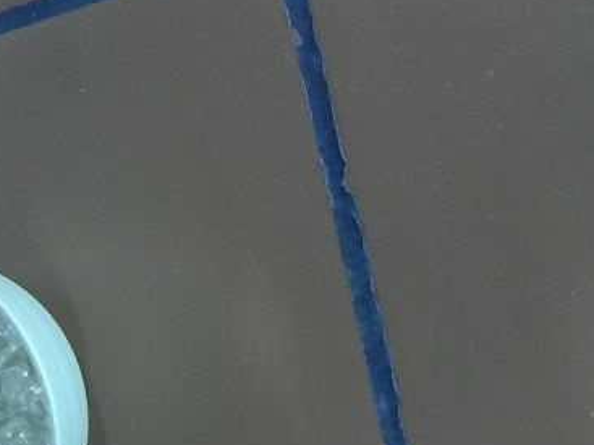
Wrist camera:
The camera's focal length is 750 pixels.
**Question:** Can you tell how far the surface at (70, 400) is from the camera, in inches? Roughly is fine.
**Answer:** Approx. 11 in

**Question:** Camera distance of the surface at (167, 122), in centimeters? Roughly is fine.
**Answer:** Approx. 30 cm

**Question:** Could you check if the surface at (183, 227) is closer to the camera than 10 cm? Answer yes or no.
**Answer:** No

